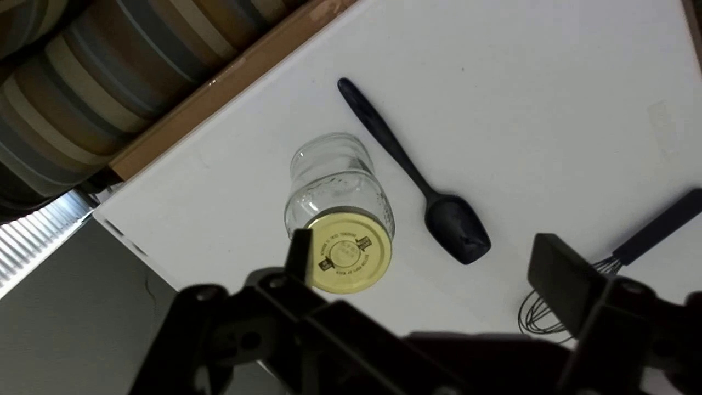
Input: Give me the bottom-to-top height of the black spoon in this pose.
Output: In this pose, the height of the black spoon is 3.9 cm.
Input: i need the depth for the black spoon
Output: The distance from the camera to the black spoon is 44.5 cm.
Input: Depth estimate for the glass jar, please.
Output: From the viewpoint of this photo, the glass jar is 29.2 cm away.
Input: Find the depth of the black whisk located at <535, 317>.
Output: The camera sees the black whisk located at <535, 317> at a depth of 54.6 cm.
